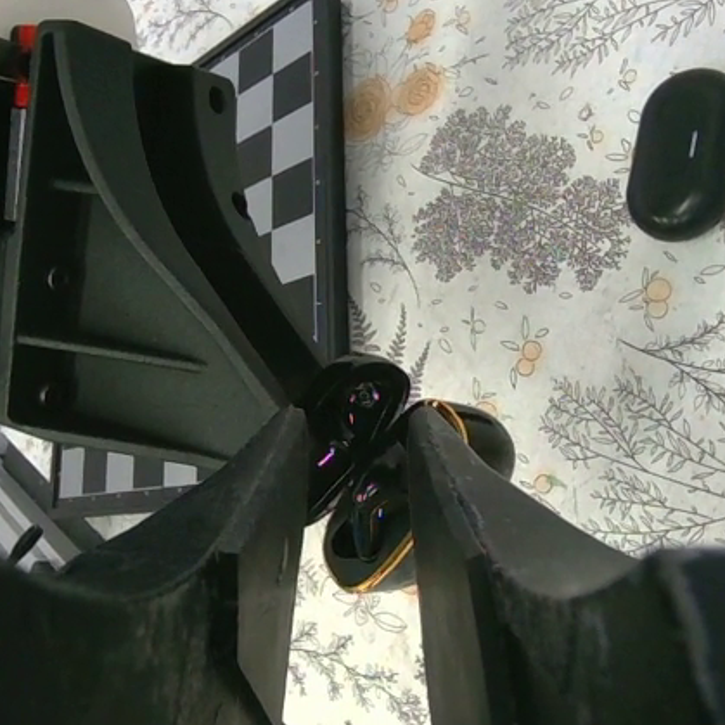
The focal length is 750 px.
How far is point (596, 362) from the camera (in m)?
0.313
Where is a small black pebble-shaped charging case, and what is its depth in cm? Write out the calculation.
Location: (696, 113)
Edges: (669, 239), (707, 70)
Span in pixels = sqrt((707 - 669)^2 + (239 - 70)^2) = 173 px
Physical span: about 6.5 cm
Distance = focal length * physical span / span in pixels = 750 * 6.5 / 173 = 28.2 cm
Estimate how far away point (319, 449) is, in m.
0.174
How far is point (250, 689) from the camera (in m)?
0.079
